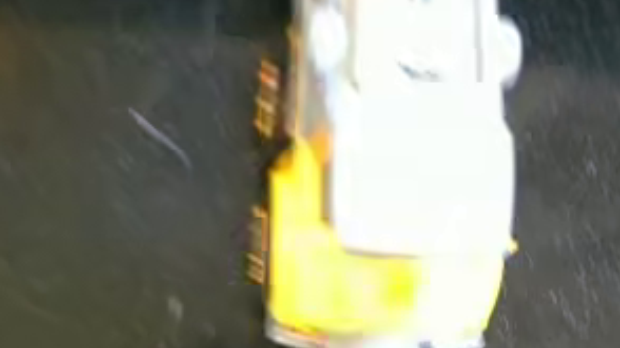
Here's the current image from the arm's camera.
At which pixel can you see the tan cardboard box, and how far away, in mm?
No tan cardboard box in view, so I can't say.
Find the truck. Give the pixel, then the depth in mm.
391,174, 145mm
